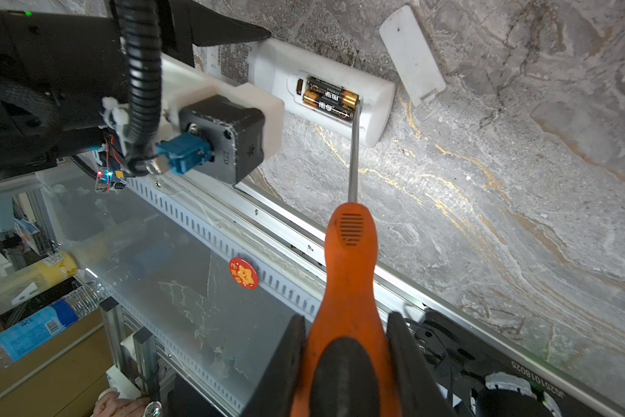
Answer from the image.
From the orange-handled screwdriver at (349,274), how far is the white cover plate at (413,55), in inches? 5.9
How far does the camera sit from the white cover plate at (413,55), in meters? 0.179
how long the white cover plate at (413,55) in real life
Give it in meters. 0.062
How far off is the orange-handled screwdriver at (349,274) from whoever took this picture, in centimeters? 9.5
